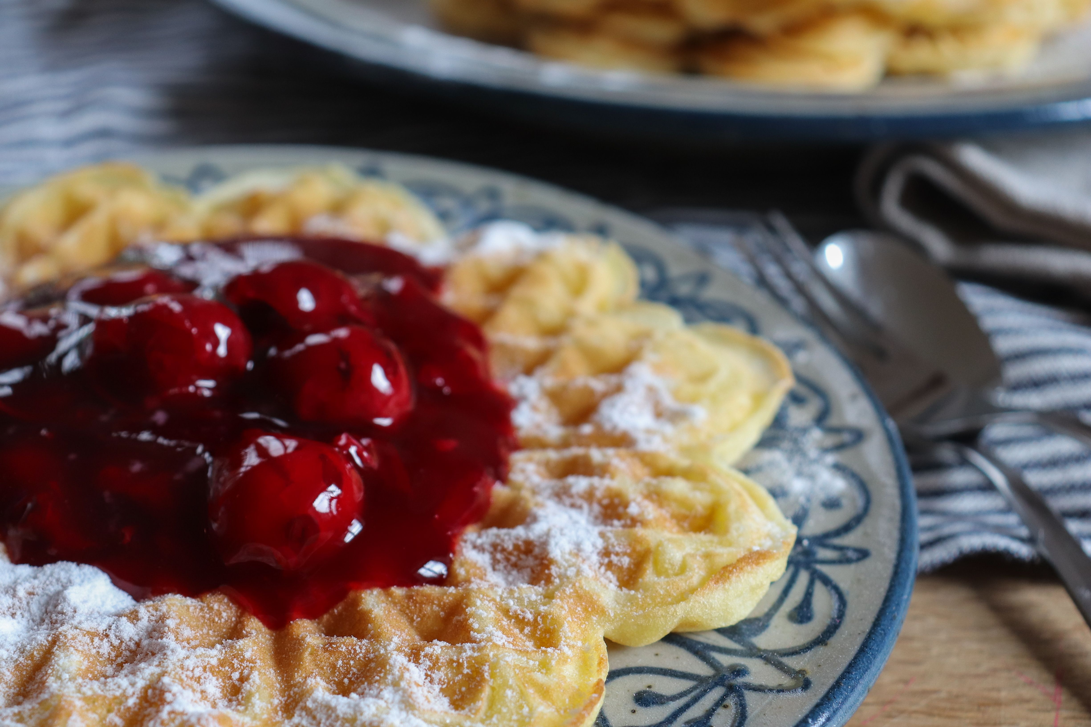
Q1. Distance, the spoon bowl @ (911, 302) to the cherry @ (168, 348)?
A1. 14.6 centimeters

Q2. Please tell me the depth of the cherry @ (168, 348) as seen from the camera.
A2. 21.4 centimeters

Q3. Looking at this photo, what's the depth of the spoon bowl @ (911, 302)?
A3. 28.9 centimeters

Q4. How far is point (749, 458) from where the picture was taken?
A4. 24.0 centimeters

Q5. Tell me the distance from the viewpoint to point (279, 592).
A5. 20.4 centimeters

Q6. How far is point (834, 462) from me, looking through this camera?
A6. 23.7 centimeters

Q7. the depth at point (963, 163)?
A7. 32.5 centimeters

Q8. Distance from point (834, 462) to point (279, 592)?
A8. 9.0 centimeters

